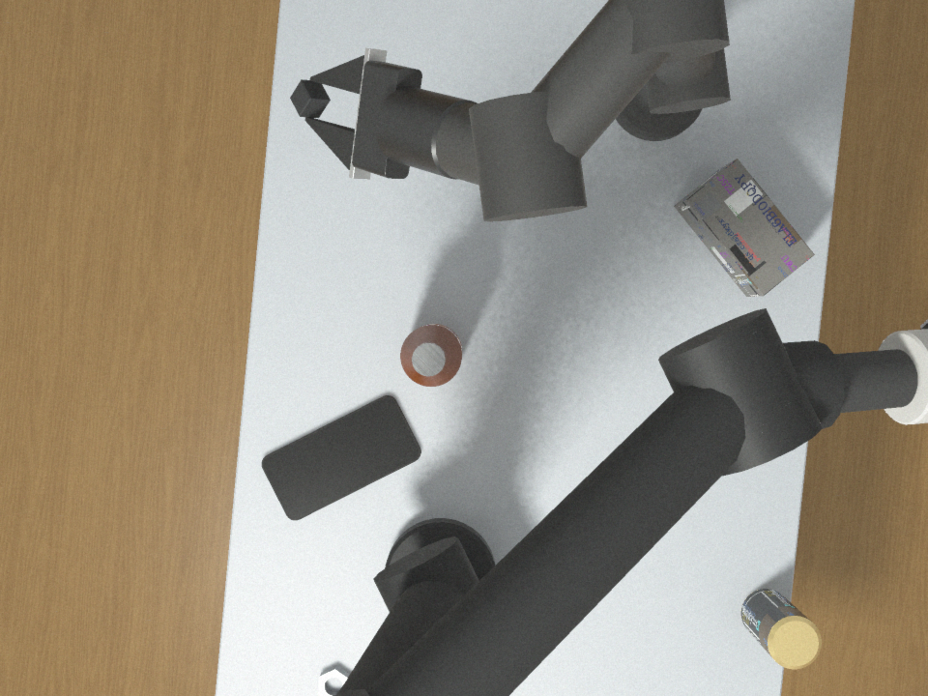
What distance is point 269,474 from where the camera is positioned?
4.641 ft

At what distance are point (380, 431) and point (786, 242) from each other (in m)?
0.47

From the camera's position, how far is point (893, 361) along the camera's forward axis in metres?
1.04

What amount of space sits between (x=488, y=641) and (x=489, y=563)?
52.4cm

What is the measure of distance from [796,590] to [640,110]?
104.2cm

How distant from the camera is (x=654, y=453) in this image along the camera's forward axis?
0.94 metres

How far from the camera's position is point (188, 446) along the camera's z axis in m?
2.12

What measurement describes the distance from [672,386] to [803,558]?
1.22m

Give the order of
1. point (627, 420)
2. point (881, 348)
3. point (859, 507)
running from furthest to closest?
point (859, 507)
point (627, 420)
point (881, 348)

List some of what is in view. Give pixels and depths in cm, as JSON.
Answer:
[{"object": "can", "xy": [781, 628], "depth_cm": 129.2}, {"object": "box", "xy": [743, 230], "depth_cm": 133.2}]

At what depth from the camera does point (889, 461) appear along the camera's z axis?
2117mm

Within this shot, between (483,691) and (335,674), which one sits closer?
(483,691)

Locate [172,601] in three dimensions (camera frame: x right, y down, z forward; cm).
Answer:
(-46.9, 40.8, 212.4)

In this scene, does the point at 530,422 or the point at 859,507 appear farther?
the point at 859,507

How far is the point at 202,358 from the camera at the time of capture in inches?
83.18

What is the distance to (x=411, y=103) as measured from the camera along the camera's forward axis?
101.5cm

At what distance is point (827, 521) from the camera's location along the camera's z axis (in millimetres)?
2120

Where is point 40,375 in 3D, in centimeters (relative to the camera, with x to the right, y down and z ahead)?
(-67.9, 4.4, 211.4)
